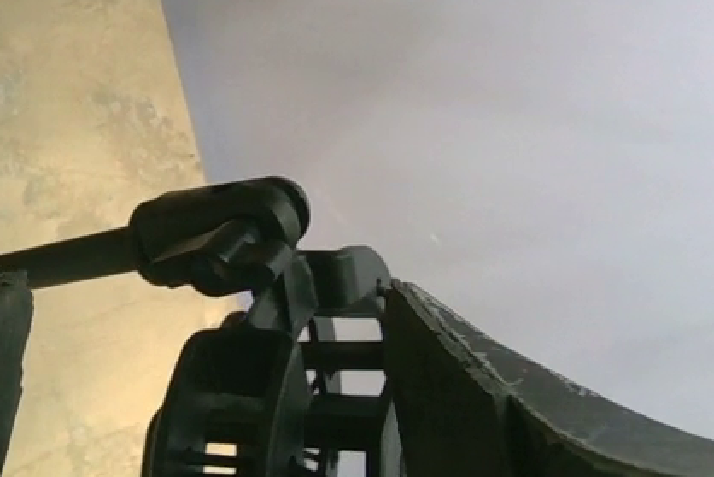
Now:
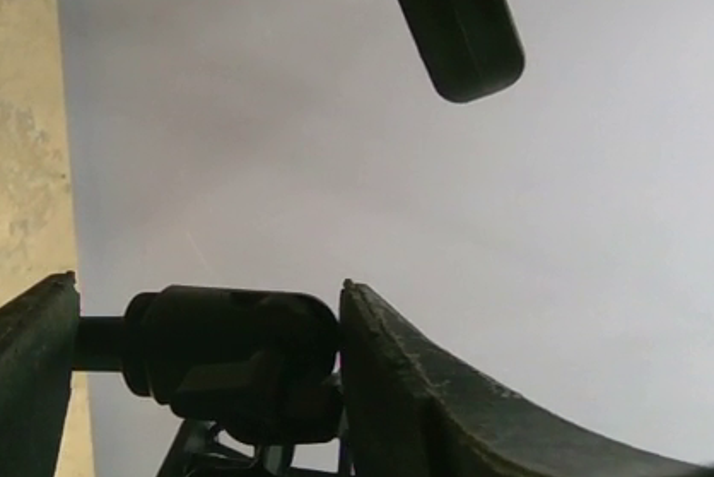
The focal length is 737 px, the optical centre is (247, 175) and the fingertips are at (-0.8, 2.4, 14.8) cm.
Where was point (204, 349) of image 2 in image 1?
[180, 230]
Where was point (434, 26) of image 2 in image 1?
out of view
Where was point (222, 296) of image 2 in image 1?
[203, 191]
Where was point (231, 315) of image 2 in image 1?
[204, 202]
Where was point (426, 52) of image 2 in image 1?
out of view
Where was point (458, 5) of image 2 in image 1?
out of view
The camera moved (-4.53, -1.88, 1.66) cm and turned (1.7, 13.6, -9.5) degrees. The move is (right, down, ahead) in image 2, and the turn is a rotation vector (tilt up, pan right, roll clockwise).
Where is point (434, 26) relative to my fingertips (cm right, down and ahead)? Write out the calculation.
Match in image 1: out of view, so can't triangulate
Estimated depth ≈ 15.6 cm
Right of the camera = (x - centre x) × depth / focal length = (434 - 247) × 15.6 / 737 = 4.0 cm
Down from the camera = (y - centre y) × depth / focal length = (26 - 175) × 15.6 / 737 = -3.2 cm
Offset = (right, down, depth) - fingertips = (4.0, -3.2, 15.6) - (-0.8, 2.4, 14.8) = (4.8, -5.6, 0.8) cm
Between the fingers? no
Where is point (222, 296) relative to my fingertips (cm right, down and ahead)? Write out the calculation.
Match in image 1: (203, 191)
Lens distortion: small
Without the rotation = (203, 191) rotated by (-1.7, -13.6, 9.5) degrees = (18, 191)
Parallax in x = 18 - 222 = -204 px
Pixels from centre = 18 - 247 = -229 px
Depth = (focal length × move right - pixels from centre × move ahead) / parallax = (737 × (-4.53) - (-229) × 1.66) / (-204) = (-3338.61 - (-380.14)) / (-204) = -2958.47 / (-204) = 14.5 cm
Right of the camera = (x - centre x) × depth / focal length = (222 - 247) × 14.5 / 737 = -0.5 cm
Down from the camera = (y - centre y) × depth / focal length = (296 - 175) × 14.5 / 737 = 2.4 cm
Offset = (right, down, depth) - fingertips = (-0.5, 2.4, 14.5) - (-0.8, 2.4, 14.8) = (0.3, 0.0, -0.3) cm
Between the fingers? yes
